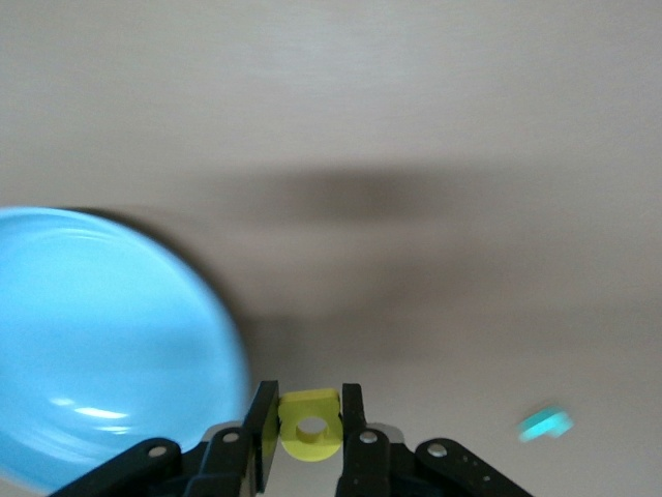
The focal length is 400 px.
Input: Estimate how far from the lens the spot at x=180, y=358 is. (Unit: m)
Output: About 0.250 m
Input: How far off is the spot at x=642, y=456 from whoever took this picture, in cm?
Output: About 26.8 cm
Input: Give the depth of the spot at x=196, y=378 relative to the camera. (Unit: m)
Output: About 0.252 m
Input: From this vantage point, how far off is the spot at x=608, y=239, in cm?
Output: About 22.2 cm
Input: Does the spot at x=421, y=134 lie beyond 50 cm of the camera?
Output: No
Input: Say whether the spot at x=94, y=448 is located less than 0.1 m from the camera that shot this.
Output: No
